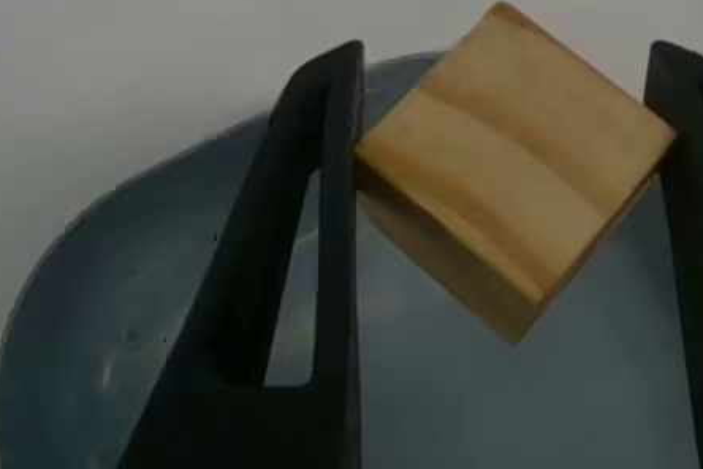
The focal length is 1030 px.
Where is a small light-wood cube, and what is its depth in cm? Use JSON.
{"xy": [507, 159], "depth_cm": 10.7}
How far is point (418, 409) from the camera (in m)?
0.205
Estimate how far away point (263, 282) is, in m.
0.092
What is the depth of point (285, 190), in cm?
10.1
